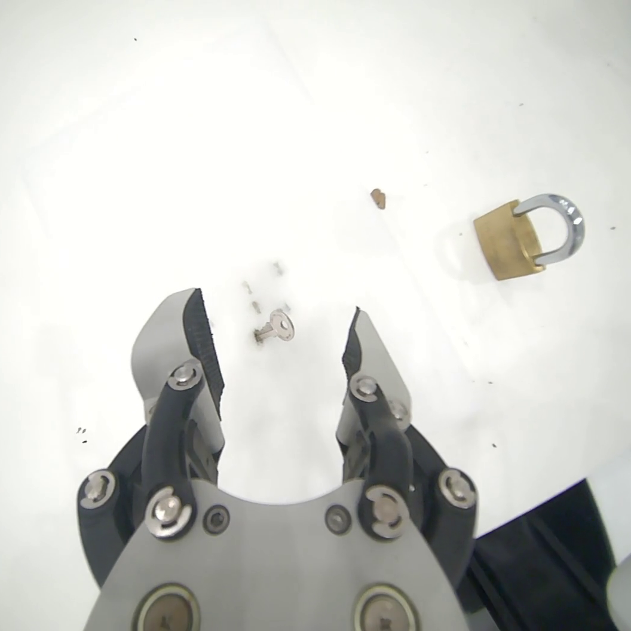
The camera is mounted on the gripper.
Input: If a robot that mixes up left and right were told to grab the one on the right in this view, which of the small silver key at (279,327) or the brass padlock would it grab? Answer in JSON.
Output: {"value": "the small silver key"}
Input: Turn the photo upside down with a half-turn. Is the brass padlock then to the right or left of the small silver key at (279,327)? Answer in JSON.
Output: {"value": "left"}
